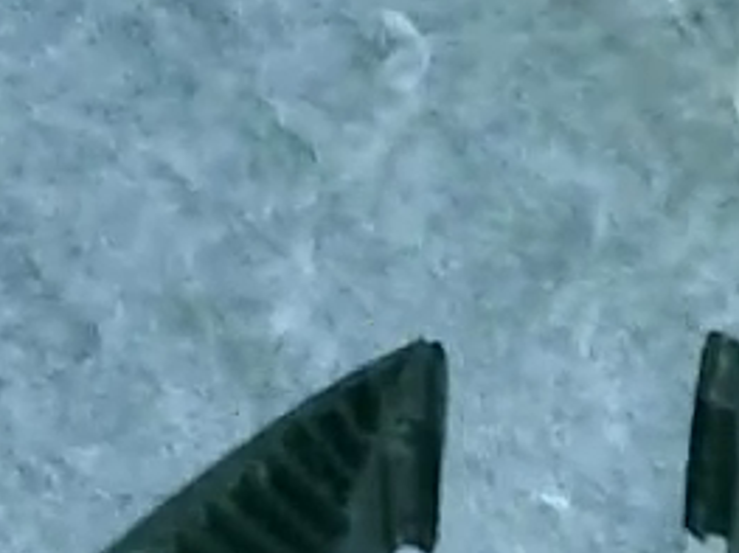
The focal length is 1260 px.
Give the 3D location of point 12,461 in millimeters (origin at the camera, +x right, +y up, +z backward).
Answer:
(-60, -31, -231)

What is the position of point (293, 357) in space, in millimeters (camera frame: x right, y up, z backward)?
(-13, -14, -229)

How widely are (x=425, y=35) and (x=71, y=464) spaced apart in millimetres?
96

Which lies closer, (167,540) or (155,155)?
(167,540)

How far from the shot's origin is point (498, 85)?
22.4 cm

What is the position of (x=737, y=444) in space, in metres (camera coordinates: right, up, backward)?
(0.033, -0.015, -0.114)

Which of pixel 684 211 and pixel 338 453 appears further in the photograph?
pixel 684 211

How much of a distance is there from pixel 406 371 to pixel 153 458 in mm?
116

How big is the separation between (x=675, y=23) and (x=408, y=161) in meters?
0.06

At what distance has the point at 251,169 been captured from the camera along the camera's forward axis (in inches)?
8.92

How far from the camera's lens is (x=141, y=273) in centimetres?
22.8

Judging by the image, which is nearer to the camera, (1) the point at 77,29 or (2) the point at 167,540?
(2) the point at 167,540

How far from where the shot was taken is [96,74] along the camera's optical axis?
0.741 ft

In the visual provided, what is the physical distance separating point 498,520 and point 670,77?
3.36 inches

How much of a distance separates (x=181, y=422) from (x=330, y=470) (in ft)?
0.40

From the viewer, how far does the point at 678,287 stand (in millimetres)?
226

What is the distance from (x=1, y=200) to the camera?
228 millimetres

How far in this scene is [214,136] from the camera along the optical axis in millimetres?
226

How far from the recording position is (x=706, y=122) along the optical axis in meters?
0.22

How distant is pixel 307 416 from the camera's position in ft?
0.39

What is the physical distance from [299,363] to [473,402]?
31 millimetres
